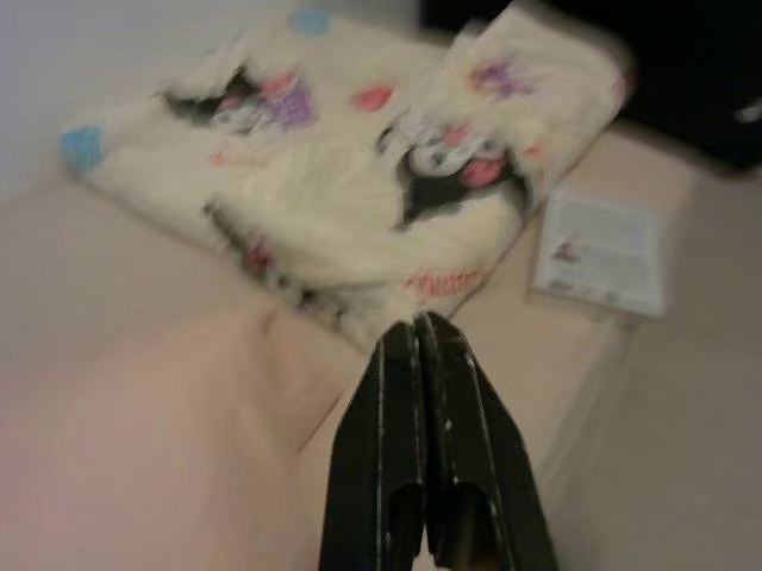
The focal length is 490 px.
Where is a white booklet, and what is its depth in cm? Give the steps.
Pixel: (601, 249)
Edge pixels: (541, 237), (663, 265)
Size in the image = √((663 - 541)² + (265 - 237)²) = 125 px
Real size ≈ 16.8 cm
Depth = focal length × real size / size in the image = 490 × 16.8 / 125 = 65.9 cm
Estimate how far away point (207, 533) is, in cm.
28.6
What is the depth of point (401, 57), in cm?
90.8
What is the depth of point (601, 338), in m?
0.58
